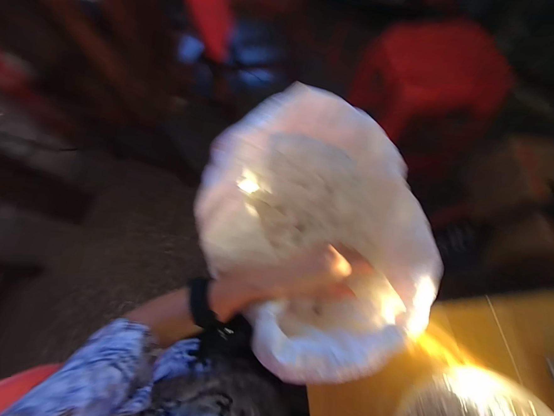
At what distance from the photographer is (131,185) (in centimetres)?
96.3

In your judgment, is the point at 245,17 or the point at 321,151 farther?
the point at 245,17

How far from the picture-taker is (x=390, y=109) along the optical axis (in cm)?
75.5

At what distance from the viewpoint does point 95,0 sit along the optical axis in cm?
45.8

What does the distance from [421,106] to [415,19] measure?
284mm

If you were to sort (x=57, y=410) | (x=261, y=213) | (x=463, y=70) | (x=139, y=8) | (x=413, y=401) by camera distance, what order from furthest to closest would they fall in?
(x=463, y=70), (x=139, y=8), (x=261, y=213), (x=413, y=401), (x=57, y=410)

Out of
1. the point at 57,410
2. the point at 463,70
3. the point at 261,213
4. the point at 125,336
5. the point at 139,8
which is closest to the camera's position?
the point at 57,410

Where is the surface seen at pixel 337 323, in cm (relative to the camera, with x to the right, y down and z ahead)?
(8.6, 16.4, 34.0)

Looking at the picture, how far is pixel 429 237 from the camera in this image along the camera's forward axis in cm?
28.4

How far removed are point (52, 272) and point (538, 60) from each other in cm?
200.7

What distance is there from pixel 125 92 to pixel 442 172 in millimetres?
993

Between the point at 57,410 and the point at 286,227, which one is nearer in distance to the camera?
the point at 57,410

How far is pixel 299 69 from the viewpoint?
0.987 meters

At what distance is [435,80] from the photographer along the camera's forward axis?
2.176ft

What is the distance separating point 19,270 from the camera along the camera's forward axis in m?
0.828

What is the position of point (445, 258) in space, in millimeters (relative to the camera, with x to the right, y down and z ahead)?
(580, 173, 823)

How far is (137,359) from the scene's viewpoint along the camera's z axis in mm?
241

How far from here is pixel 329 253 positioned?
1.037 feet

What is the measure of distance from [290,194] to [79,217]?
90.6 cm

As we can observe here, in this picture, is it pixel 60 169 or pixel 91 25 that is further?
pixel 60 169

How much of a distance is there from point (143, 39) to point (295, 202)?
551 mm

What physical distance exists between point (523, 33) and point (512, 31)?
53mm

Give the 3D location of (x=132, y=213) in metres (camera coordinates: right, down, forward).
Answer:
(-0.582, 0.023, 0.962)
